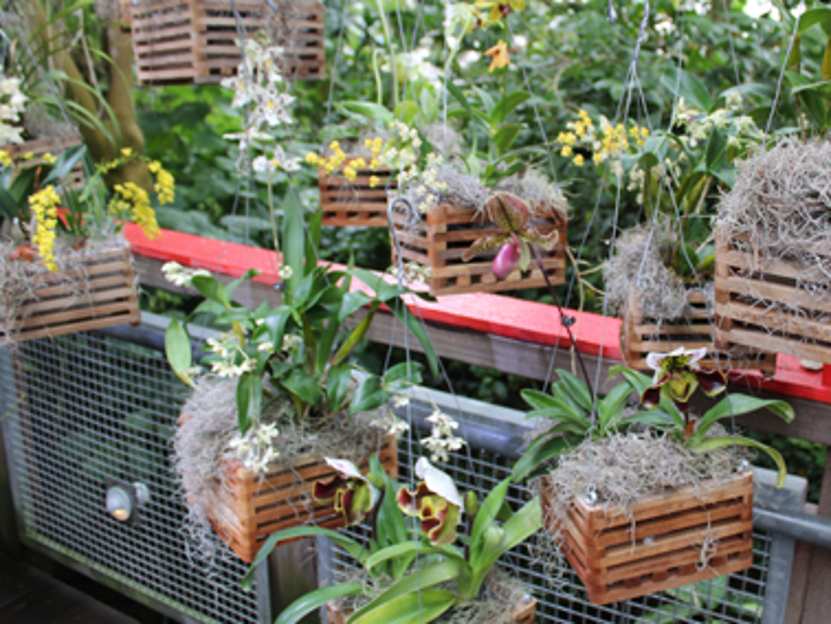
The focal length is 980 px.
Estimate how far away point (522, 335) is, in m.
1.501
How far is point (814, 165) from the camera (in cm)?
98.2
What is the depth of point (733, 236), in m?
1.003
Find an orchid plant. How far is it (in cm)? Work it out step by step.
Position in the image: (414, 552)
Endpoints: (245, 589), (539, 513)
Apparent size = sqrt((539 - 245)^2 + (589 - 513)^2) = 304 px
Actual size: about 36.4 cm
Distance = focal length * actual size / apparent size = 980 * 36.4 / 304 = 117.3 cm
